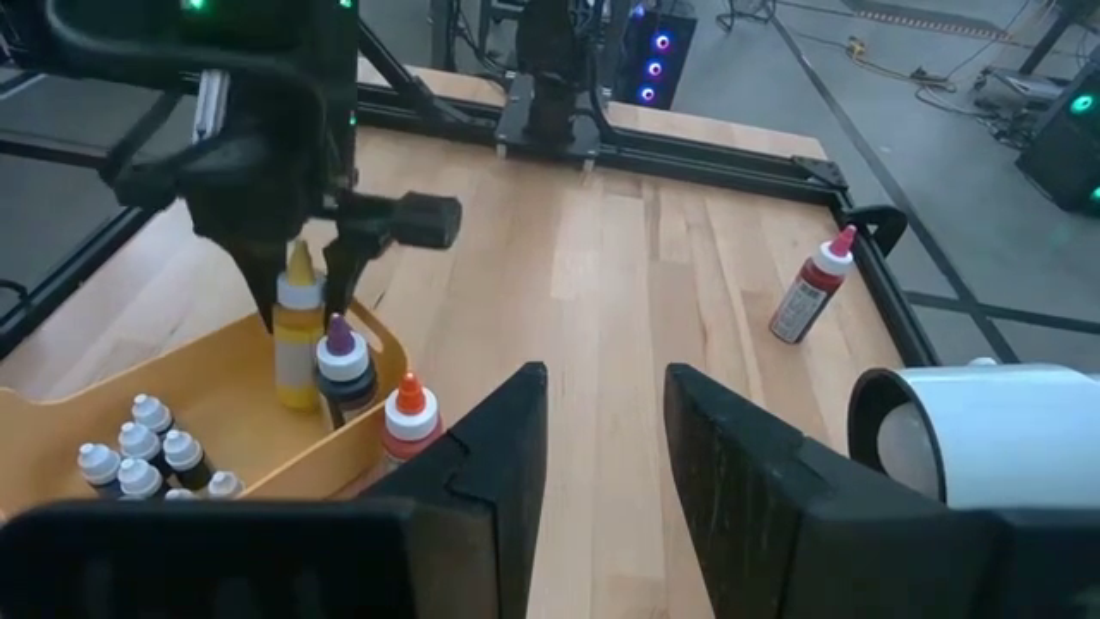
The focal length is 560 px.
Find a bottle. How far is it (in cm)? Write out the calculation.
Position in the image: (818, 281)
Edges: (779, 338), (853, 226)
Size in the image = √((853 − 779)² + (338 − 226)²) = 134 px
Physical size ≈ 11.7 cm
Depth = focal length × physical size / size in the image = 560 × 11.7 / 134 = 48.9 cm
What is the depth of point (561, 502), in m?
0.368
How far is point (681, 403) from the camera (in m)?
0.092
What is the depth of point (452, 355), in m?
0.446
